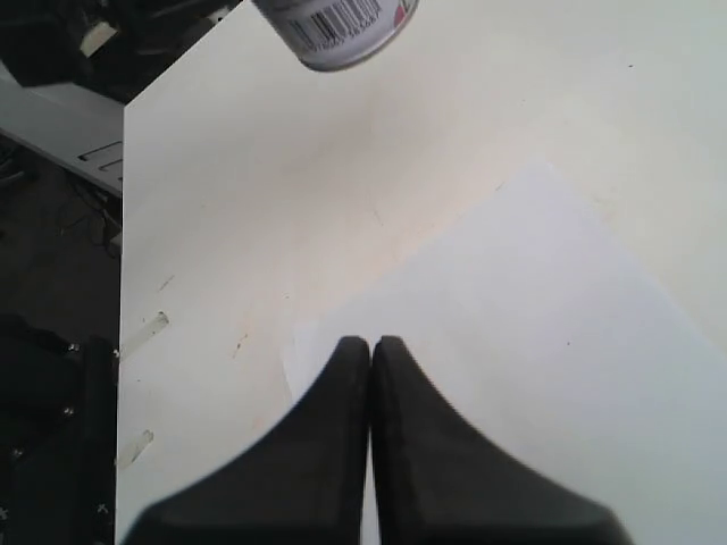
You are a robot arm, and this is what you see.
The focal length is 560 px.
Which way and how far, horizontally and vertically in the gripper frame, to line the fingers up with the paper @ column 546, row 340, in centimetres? 9.9 to the right and 7.7 down
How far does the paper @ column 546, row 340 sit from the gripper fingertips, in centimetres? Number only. 20.5
